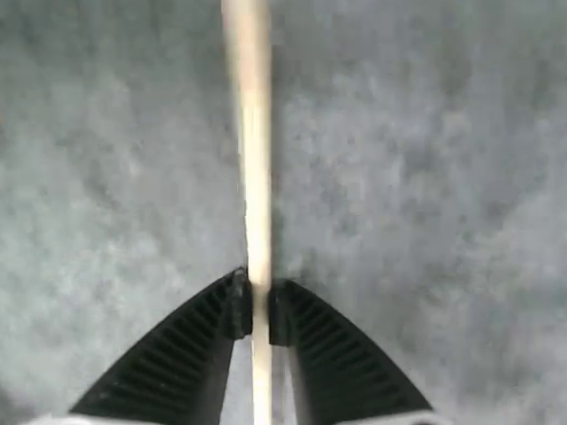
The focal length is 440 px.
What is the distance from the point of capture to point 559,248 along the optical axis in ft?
0.358

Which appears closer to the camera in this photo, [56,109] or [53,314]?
[56,109]

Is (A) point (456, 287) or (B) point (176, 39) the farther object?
(A) point (456, 287)

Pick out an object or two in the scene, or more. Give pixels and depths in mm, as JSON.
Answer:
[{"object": "single chopstick", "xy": [249, 128], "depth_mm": 97}]

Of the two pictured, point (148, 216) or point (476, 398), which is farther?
point (476, 398)

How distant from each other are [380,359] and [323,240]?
1.32 inches

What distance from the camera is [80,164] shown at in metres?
0.108

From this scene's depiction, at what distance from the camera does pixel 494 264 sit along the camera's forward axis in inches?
4.45

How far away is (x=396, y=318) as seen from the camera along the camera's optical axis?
0.409 feet

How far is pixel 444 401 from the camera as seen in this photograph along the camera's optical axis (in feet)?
0.461

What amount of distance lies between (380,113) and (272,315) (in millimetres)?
58

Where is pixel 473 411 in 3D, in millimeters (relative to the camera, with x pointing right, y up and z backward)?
(62, -65, -142)

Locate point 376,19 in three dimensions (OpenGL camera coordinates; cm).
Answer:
(1.8, 3.8, -8.7)

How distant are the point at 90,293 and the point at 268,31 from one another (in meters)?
0.089

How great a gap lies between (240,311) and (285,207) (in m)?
0.029

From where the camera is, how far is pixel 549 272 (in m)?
0.113

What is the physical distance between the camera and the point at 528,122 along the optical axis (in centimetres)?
9.4

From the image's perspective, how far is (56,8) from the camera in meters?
0.090
